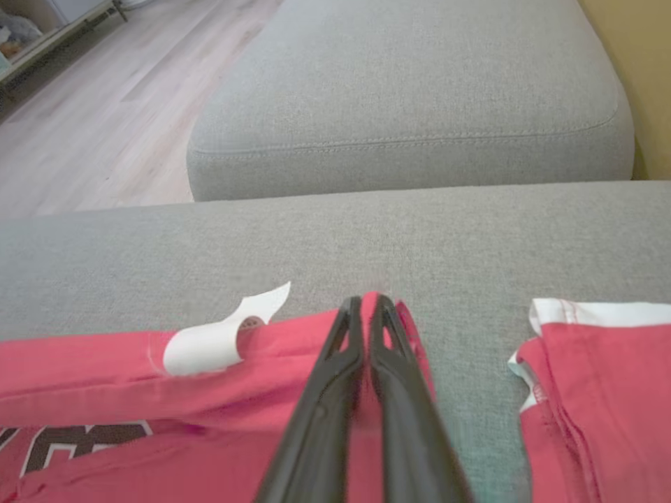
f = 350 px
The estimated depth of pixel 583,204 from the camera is 23 centimeters.
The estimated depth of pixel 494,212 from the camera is 24 centimeters.
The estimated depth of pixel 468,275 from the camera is 20 centimeters.
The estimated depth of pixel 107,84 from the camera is 173 centimeters.
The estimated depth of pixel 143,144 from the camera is 125 centimeters.
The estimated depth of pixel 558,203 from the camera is 24 centimeters.
